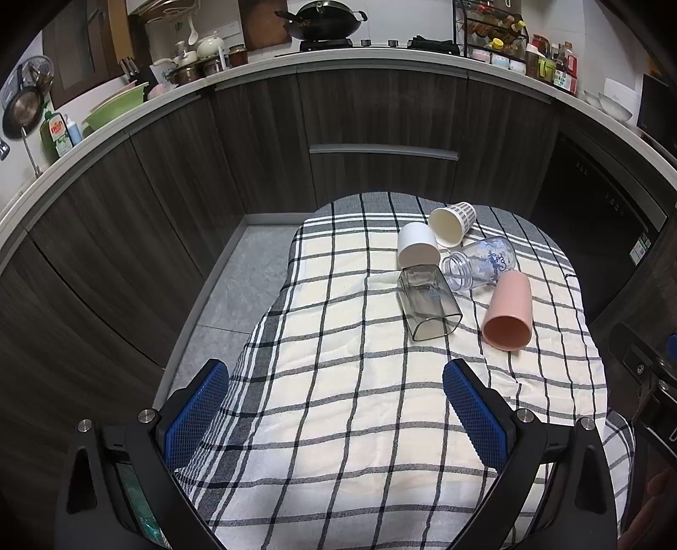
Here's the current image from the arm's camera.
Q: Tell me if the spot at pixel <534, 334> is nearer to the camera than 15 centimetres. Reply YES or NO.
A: NO
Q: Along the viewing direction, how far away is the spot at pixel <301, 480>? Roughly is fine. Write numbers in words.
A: Twenty-three centimetres
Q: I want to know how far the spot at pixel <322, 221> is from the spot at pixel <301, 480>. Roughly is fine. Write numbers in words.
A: Forty-five centimetres
